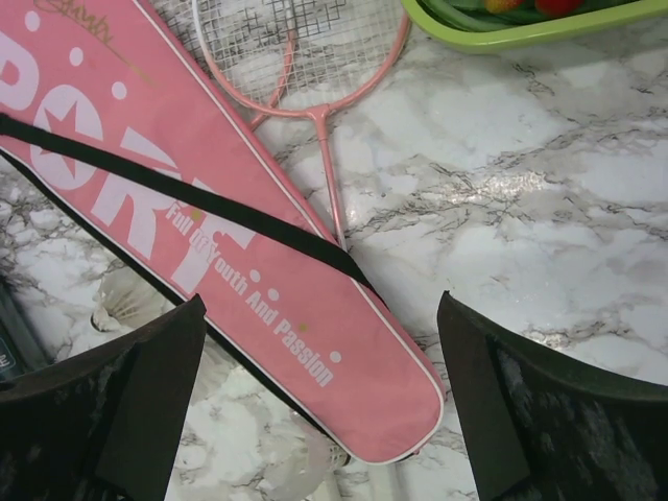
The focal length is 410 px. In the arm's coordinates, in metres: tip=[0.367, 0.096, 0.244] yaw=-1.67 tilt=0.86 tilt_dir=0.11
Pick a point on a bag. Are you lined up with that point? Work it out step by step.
Bag: at (212, 223)
Spot straight below the gripper: (389, 263)
Error right in the image ≈ -0.162 m
Error up in the image ≈ 0.039 m
Image right, in the arm's axes = (cos(yaw), sin(yaw)) = (cos(-1.67), sin(-1.67)) = (-0.099, -0.995)
Image up, in the arm's axes = (-sin(yaw), cos(yaw)) = (0.995, -0.099)
Move = error right × image right + error up × image up = -0.162 × (-0.099, -0.995) + 0.039 × (0.995, -0.099) = (0.055, 0.157) m
Goal = tip + move = (0.367, 0.096) + (0.055, 0.157) = (0.422, 0.253) m
Distance to move = √(0.055² + 0.157²) = 0.166 m
Lined up (within 0.02 m)? 0.166 ≥ 0.02, so no
